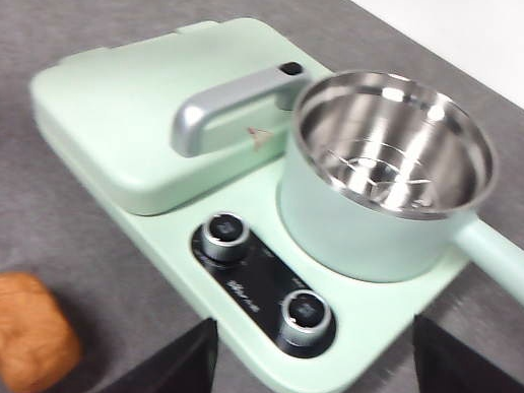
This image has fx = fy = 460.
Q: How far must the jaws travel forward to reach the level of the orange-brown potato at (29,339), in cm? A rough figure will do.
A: 14 cm
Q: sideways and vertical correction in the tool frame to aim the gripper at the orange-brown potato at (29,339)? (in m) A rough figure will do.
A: left: 0.18 m and down: 0.10 m
